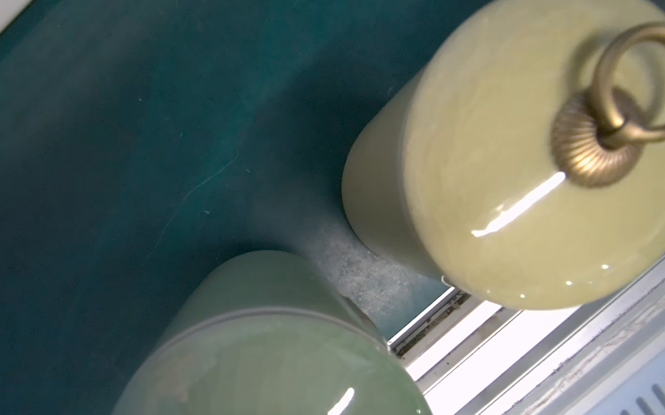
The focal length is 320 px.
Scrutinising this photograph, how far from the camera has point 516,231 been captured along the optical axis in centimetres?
8.8

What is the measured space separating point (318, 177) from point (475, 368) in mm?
132

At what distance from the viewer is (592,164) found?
86 mm

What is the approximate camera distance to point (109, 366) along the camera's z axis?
0.146 metres

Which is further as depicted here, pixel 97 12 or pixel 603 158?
pixel 97 12

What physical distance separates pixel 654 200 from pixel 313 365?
0.089 meters

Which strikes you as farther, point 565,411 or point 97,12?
point 565,411

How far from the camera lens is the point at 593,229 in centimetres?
8.9

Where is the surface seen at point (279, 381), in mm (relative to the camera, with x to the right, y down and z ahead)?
(-10, 32, 59)

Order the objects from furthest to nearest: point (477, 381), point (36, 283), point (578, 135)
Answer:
1. point (477, 381)
2. point (36, 283)
3. point (578, 135)

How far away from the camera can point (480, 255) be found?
0.088 metres

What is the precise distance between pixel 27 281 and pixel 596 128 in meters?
0.228

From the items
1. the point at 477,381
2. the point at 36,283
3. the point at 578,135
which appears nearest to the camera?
the point at 578,135

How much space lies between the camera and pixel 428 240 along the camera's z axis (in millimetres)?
88

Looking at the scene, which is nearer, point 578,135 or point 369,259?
point 578,135

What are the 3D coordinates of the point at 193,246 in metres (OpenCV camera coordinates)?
(-0.073, 0.019, 0.156)

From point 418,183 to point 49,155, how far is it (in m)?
0.173

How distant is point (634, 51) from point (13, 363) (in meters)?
0.263

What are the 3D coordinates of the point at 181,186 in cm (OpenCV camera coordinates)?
(-7.8, -1.0, 15.5)

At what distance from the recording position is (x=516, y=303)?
0.092 meters

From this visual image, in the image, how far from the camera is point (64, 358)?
14.1 centimetres

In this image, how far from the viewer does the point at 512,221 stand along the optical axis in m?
0.087

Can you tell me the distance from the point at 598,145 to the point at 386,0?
0.128 metres
